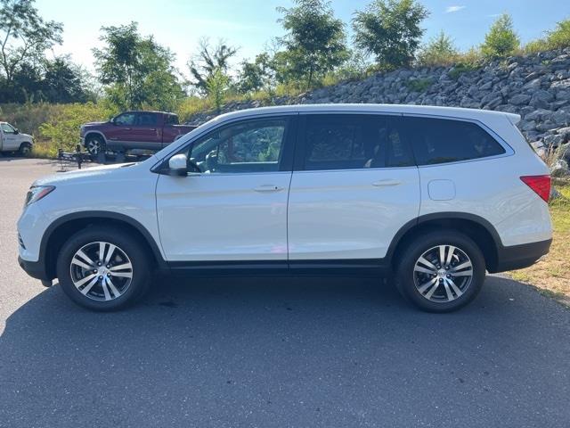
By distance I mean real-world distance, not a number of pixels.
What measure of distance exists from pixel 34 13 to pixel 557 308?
51.7 metres

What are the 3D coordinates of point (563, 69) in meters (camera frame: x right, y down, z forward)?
(10.32, -5.33, 17.28)

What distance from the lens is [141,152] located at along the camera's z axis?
1925 cm

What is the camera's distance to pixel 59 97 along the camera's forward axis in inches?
1924

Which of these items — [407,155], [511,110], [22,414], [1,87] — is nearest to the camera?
[22,414]

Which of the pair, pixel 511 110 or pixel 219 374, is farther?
pixel 511 110

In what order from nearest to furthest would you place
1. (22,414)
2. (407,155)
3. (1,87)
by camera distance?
(22,414), (407,155), (1,87)

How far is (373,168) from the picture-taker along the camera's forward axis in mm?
4289

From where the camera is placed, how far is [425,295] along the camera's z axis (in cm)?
440

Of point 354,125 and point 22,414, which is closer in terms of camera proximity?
point 22,414

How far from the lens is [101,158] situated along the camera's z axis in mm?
9492

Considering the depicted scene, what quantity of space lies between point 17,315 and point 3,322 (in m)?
0.17

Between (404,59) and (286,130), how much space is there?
20342mm

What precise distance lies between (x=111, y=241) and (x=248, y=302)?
1.45 metres

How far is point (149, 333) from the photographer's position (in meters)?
4.01

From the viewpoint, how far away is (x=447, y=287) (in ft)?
14.4

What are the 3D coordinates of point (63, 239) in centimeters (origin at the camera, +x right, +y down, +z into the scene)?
(-213, 24, 450)

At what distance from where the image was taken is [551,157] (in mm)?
10727

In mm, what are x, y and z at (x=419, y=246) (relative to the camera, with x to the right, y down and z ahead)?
(1235, 300, 4297)

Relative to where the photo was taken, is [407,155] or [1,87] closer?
[407,155]

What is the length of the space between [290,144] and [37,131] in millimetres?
32038

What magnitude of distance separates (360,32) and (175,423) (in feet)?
76.6

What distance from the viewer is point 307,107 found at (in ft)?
14.6
